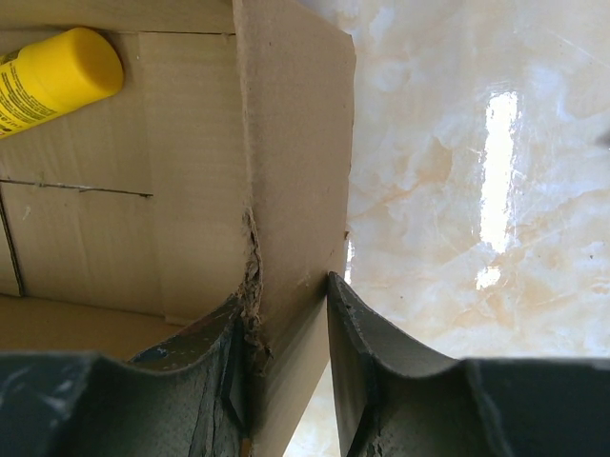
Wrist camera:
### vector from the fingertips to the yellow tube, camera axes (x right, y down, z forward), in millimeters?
[-95, -88, 7]

